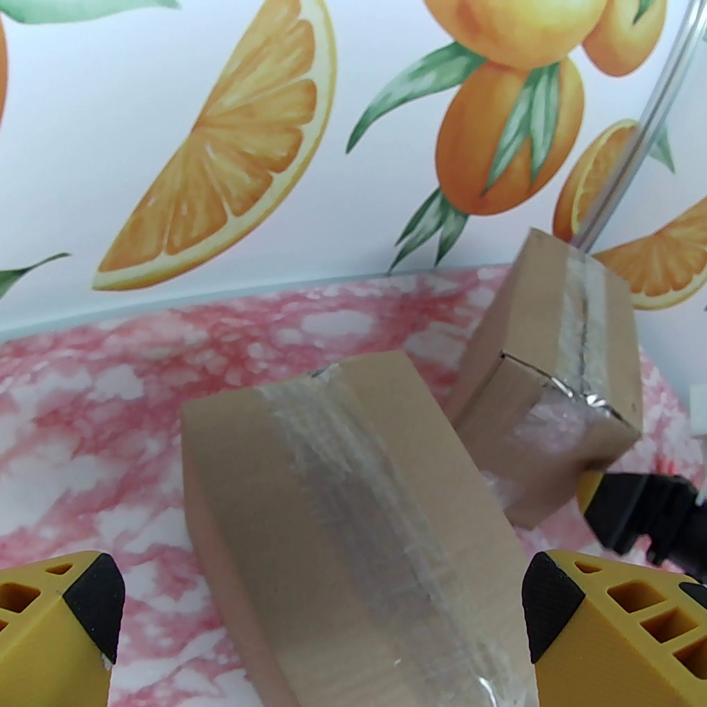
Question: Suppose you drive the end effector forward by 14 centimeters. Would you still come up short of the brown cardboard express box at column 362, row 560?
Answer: no

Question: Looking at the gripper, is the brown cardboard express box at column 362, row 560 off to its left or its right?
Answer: right

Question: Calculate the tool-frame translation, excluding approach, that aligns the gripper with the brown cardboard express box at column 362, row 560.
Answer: right 2.5 centimeters and down 7.8 centimeters

